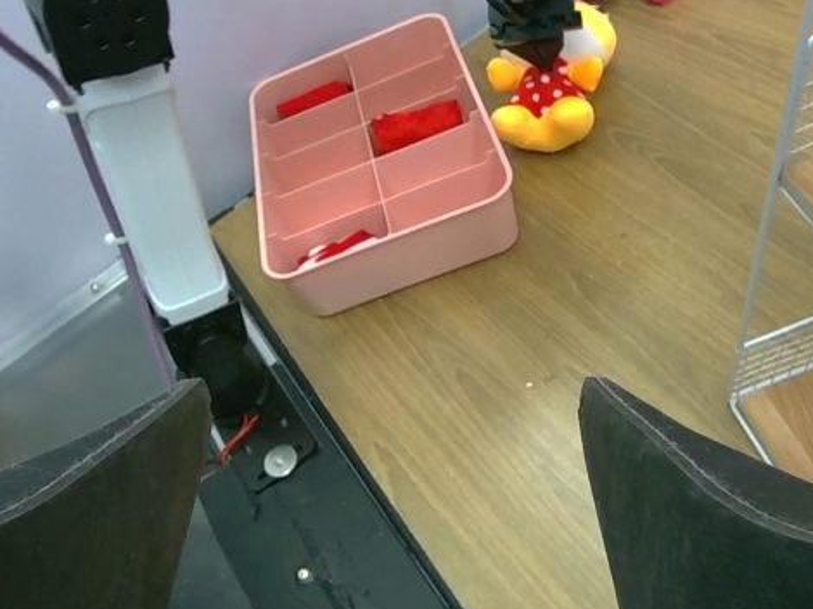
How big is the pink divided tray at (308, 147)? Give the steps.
Real span: about 23.7 cm
Edge pixels: (258, 210), (491, 122)
Span in the image = sqrt((491 - 258)^2 + (210 - 122)^2) = 249 px
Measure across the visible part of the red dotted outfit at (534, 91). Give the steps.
Real span: about 5.6 cm
Edge pixels: (513, 103), (567, 75)
Span in the image = sqrt((567 - 513)^2 + (103 - 75)^2) = 61 px
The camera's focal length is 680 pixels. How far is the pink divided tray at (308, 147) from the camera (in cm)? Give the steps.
Depth = focal length * real span / span in the image = 680 * 23.7 / 249 = 64.7 cm
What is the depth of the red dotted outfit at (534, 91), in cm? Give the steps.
Depth = focal length * real span / span in the image = 680 * 5.6 / 61 = 62.4 cm
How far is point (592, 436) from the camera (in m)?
0.141
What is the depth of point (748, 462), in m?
0.095
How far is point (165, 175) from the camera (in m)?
0.445
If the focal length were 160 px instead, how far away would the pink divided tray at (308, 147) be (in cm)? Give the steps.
Depth = focal length * real span / span in the image = 160 * 23.7 / 249 = 15.2 cm
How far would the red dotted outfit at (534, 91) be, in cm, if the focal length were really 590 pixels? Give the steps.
Depth = focal length * real span / span in the image = 590 * 5.6 / 61 = 54.2 cm
